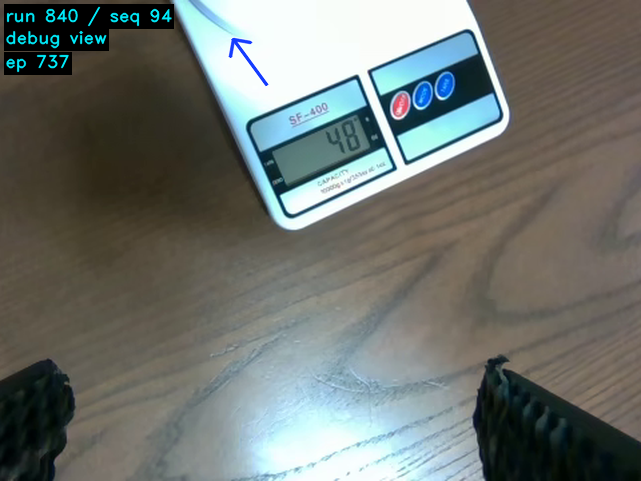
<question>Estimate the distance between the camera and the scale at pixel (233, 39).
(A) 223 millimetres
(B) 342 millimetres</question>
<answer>A</answer>
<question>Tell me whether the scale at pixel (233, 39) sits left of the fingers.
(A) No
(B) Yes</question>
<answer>B</answer>
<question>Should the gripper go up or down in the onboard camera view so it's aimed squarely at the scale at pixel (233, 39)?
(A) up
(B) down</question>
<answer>A</answer>
